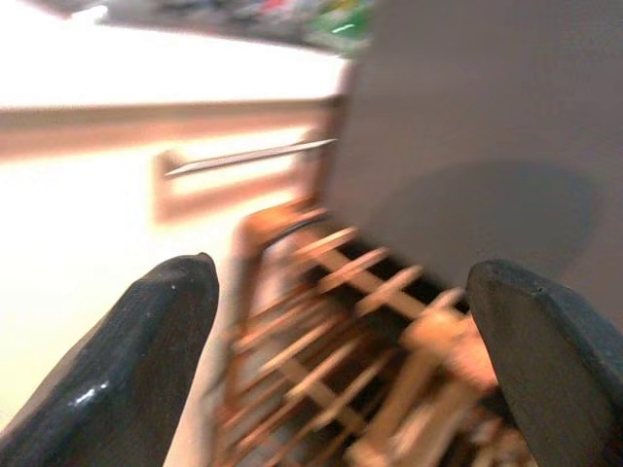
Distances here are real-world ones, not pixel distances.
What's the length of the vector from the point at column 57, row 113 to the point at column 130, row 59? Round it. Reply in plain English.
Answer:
It comes to 5 cm.
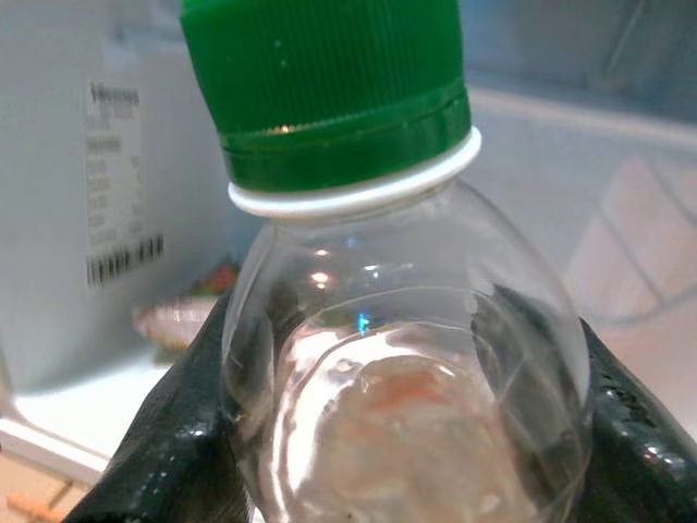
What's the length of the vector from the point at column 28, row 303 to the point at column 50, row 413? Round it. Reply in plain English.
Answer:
It comes to 6 cm.
